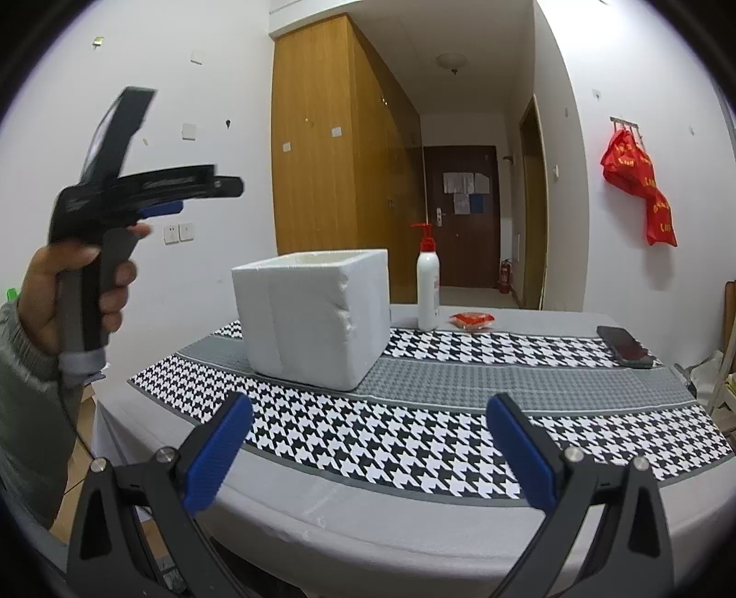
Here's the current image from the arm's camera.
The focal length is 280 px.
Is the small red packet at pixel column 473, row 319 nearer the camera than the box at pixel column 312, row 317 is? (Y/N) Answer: N
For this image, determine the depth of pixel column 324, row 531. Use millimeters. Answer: The depth is 158 mm.
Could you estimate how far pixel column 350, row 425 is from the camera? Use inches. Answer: About 11.1 in.
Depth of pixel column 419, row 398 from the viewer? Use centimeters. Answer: About 31.8 cm from the camera.
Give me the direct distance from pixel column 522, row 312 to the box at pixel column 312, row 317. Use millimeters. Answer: Around 483 mm, point to point.
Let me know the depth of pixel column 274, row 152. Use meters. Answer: Maybe 1.540 m.
